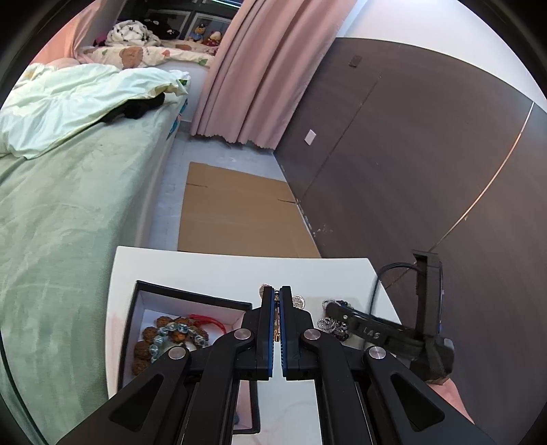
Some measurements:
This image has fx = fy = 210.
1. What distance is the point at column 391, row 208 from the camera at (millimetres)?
723 millimetres.
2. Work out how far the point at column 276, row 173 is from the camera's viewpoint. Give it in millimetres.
1499 millimetres.
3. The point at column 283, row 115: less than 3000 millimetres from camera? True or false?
True.
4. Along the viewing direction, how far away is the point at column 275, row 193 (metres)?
1.297 metres.
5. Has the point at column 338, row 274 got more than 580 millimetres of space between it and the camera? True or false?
False.
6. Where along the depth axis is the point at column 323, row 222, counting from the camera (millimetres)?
1091 millimetres.
